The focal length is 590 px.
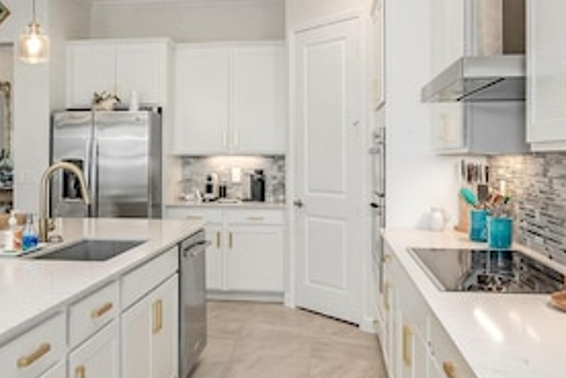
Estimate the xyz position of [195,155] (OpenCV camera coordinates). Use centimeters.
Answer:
(-84, -33, 558)

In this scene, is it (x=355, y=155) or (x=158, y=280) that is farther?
(x=355, y=155)

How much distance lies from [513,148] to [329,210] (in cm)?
228

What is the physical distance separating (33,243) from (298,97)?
2.95 m

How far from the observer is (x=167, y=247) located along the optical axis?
2.76 metres

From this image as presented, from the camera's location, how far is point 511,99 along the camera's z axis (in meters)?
2.59

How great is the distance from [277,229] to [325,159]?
862mm

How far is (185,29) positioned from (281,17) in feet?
3.21

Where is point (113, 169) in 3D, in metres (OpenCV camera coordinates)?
(-1.48, -0.18, 5.05)

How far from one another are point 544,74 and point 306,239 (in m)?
3.39

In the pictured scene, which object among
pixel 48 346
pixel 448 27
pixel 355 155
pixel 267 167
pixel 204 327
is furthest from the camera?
pixel 267 167

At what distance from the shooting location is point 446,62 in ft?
10.2

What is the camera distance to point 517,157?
9.89 feet

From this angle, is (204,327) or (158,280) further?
(204,327)

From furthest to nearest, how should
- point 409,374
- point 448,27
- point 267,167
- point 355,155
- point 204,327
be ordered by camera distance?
point 267,167
point 355,155
point 204,327
point 448,27
point 409,374

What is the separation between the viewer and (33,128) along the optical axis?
16.5 feet

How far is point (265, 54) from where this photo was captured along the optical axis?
540 centimetres

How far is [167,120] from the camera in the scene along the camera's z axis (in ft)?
17.8

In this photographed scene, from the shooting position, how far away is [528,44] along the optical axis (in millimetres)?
1842

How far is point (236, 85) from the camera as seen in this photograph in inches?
214

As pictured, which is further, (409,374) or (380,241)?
(380,241)

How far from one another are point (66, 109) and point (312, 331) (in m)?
2.95

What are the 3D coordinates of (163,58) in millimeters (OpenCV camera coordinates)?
(-1102, -1191, 5289)
